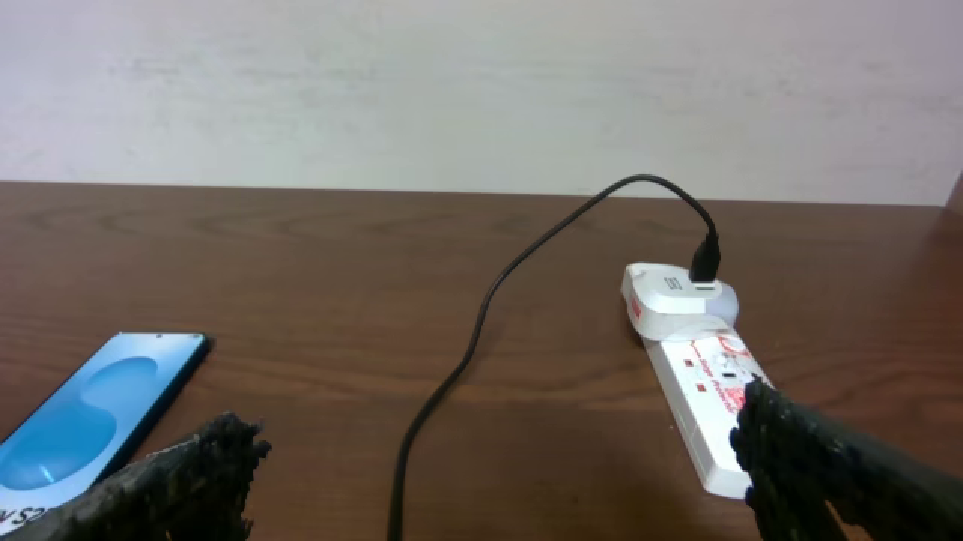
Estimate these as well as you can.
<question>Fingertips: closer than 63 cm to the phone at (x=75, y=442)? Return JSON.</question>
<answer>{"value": true}</answer>
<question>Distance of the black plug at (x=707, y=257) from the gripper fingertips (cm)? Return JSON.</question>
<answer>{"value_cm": 29.2}</answer>
